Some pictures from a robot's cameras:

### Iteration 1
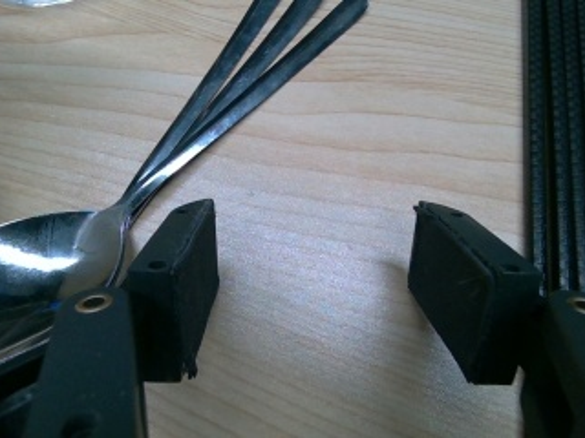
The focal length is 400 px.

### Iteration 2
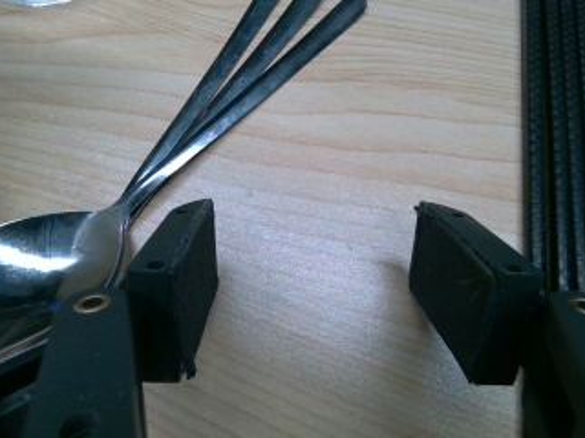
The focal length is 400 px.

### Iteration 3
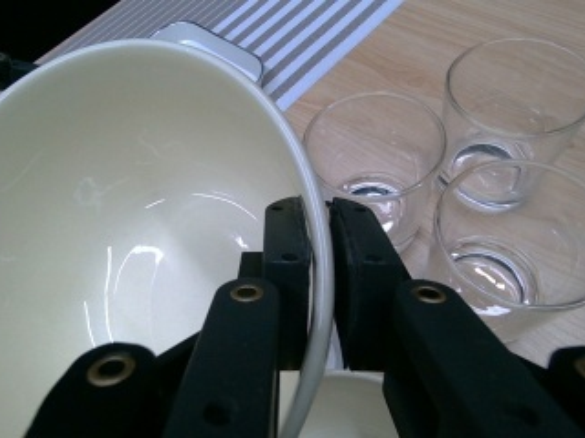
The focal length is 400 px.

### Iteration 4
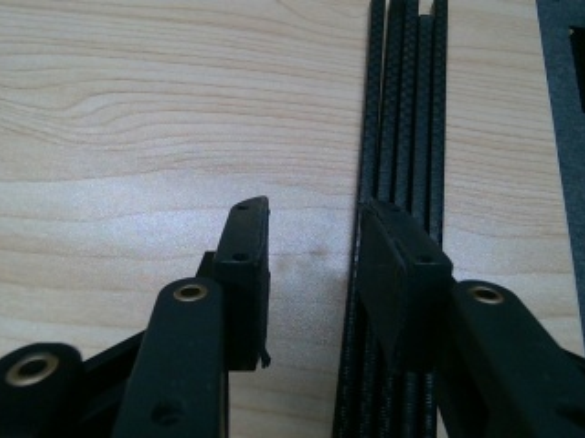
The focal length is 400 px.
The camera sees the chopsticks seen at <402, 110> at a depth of 14.6 centimeters.
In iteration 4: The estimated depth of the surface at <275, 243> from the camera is 12.5 centimeters.
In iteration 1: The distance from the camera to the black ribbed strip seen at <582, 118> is 13.7 centimeters.
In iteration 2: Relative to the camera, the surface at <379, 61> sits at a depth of 15.2 centimeters.
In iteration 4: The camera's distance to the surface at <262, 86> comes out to 15.5 centimeters.
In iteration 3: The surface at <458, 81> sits 23.2 centimeters from the camera.
